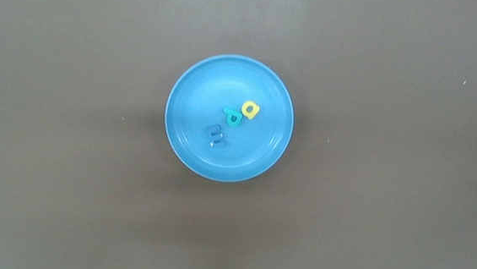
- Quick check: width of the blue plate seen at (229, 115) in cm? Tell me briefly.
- About 19.5 centimetres across.
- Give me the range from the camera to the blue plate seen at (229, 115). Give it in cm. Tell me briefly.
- 51.0 centimetres or so.
